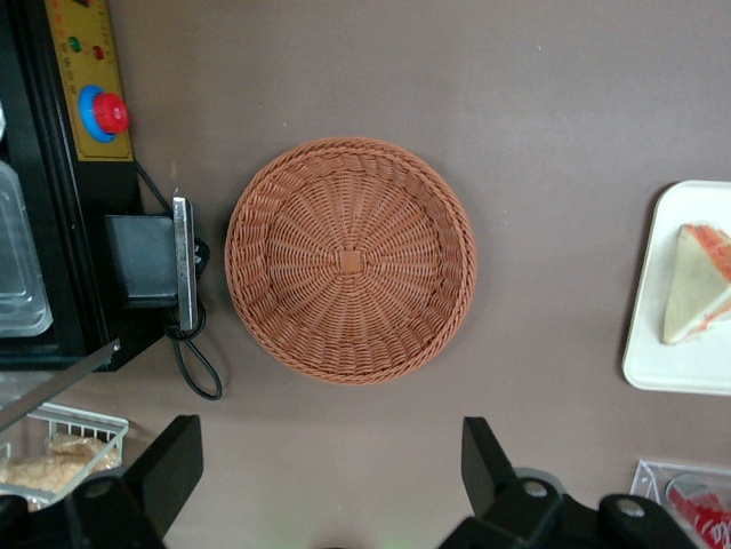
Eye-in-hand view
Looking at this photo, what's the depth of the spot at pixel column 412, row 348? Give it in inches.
21.4 in from the camera.
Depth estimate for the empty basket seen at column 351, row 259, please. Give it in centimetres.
Roughly 55.0 cm.
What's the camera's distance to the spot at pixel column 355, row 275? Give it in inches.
Estimated at 21.8 in.
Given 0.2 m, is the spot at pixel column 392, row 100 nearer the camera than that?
No.
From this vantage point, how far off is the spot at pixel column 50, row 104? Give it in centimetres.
Somewhere near 42.2 cm.
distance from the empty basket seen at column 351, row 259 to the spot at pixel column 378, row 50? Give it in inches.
Somewhere around 9.5 in.
